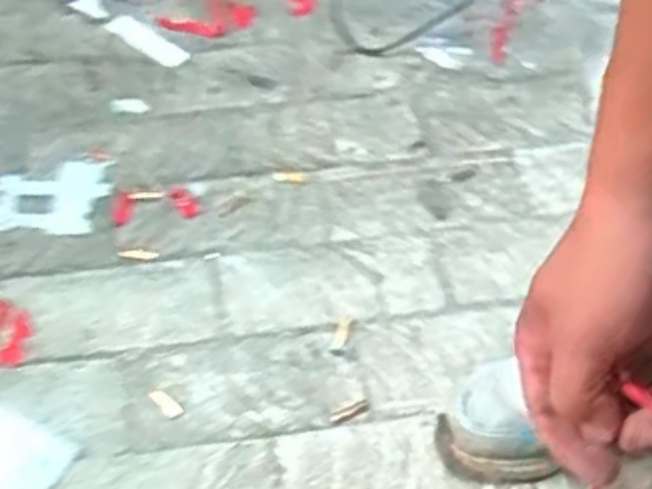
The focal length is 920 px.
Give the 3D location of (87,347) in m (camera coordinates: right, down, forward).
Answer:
(-0.249, 0.107, 0.936)

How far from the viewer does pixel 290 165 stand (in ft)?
3.597

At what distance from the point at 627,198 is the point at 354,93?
0.768 m

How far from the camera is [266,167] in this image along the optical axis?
1.095 meters

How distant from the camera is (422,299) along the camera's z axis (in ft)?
3.225

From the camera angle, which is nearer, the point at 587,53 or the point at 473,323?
the point at 473,323

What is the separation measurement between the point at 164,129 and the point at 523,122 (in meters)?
0.441

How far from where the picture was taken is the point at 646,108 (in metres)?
0.409

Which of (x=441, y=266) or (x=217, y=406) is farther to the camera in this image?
(x=441, y=266)

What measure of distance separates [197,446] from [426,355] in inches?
9.87

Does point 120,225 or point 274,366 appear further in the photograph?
point 120,225

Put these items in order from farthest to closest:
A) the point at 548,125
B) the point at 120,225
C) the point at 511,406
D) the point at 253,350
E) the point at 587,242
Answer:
the point at 548,125, the point at 120,225, the point at 253,350, the point at 511,406, the point at 587,242

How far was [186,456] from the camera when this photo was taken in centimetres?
86.7

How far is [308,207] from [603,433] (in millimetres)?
653

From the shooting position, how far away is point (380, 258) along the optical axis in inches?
40.09

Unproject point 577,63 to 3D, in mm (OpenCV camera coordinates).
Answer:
(315, -226, 1196)

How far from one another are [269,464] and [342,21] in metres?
0.634

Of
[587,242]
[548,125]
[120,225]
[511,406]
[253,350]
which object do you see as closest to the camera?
[587,242]

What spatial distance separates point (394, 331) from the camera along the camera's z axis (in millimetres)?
957

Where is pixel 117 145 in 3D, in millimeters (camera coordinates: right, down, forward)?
(-250, -119, 1097)

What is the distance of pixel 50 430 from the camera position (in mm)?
870

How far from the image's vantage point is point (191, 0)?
128.9 centimetres

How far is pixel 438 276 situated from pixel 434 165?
16.4 centimetres
